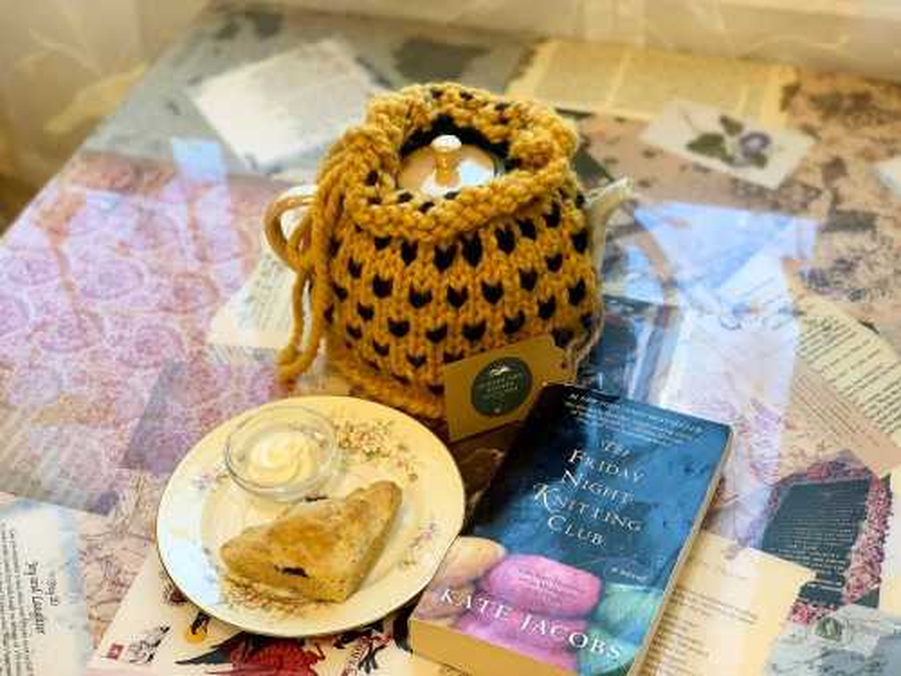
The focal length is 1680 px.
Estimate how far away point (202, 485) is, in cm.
103.0
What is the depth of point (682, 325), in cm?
114.6
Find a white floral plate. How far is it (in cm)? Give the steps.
Position in the image: (366, 462)
Edges: (161, 556), (460, 484)
Size in pixels = sqrt((460 - 161)^2 + (556 - 484)^2) = 308 px
True size ≈ 18.5 cm
Depth = focal length * true size / size in pixels = 1680 * 18.5 / 308 = 100.9 cm
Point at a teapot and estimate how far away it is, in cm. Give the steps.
Position in the image: (442, 242)
Edges: (280, 357), (626, 181)
Size in pixels = sqrt((626 - 280)^2 + (357 - 181)^2) = 388 px
True size ≈ 23.8 cm
Depth = focal length * true size / size in pixels = 1680 * 23.8 / 388 = 103.1 cm
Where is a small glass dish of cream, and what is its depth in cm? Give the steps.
Position in the image: (283, 451)
Edges: (226, 458), (337, 446)
Size in pixels = sqrt((337 - 226)^2 + (458 - 446)^2) = 112 px
True size ≈ 6.8 cm
Depth = focal length * true size / size in pixels = 1680 * 6.8 / 112 = 102.0 cm
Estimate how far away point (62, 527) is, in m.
1.037
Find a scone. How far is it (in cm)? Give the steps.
Position in the image: (318, 543)
Edges: (235, 574), (399, 507)
Size in pixels = sqrt((399 - 235)^2 + (574 - 507)^2) = 177 px
True size ≈ 10.2 cm
Depth = focal length * true size / size in pixels = 1680 * 10.2 / 177 = 96.8 cm
